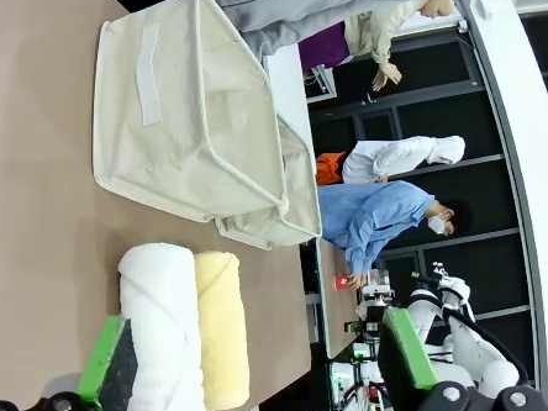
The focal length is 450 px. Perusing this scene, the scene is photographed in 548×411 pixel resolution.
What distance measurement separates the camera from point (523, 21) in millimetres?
3747

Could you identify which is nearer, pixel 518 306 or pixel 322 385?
pixel 322 385

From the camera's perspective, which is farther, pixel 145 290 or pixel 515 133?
pixel 515 133

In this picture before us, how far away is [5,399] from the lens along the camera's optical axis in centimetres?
28.3

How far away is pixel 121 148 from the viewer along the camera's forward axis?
454 mm

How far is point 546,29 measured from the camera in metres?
3.655

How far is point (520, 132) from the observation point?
3.572 meters

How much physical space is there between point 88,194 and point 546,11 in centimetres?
481.2

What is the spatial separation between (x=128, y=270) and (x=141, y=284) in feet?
0.072

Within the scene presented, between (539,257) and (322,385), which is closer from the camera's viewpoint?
(322,385)

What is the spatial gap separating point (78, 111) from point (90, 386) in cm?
40.1

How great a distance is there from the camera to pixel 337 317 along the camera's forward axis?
2.172 metres

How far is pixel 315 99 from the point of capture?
4.518 m

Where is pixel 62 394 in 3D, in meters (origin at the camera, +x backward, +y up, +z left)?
(-0.095, -0.047, 0.051)

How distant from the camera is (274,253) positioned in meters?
1.031

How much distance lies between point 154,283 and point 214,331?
0.511 feet

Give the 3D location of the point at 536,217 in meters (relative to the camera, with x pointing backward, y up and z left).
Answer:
(-3.395, -0.111, -2.251)

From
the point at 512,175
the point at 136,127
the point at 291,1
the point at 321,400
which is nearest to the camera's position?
the point at 136,127

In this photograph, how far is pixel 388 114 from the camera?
433.0 cm

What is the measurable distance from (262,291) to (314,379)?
4.076 feet

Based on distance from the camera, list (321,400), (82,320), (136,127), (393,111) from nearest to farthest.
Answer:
(82,320) < (136,127) < (321,400) < (393,111)

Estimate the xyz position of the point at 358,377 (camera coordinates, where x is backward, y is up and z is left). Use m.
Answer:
(-2.051, -0.833, -0.417)

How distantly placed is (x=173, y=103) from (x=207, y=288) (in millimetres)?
248
